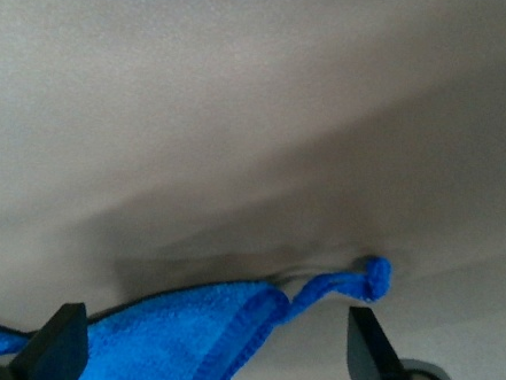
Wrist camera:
The side of the gripper that the loop tag located at [367, 278] is on is the right.
The loop tag located at [367, 278] has a depth from the camera of 14.2 cm.
In the gripper frame, the vertical correction needed to align with the loop tag located at [367, 278] is 2.2 cm up.
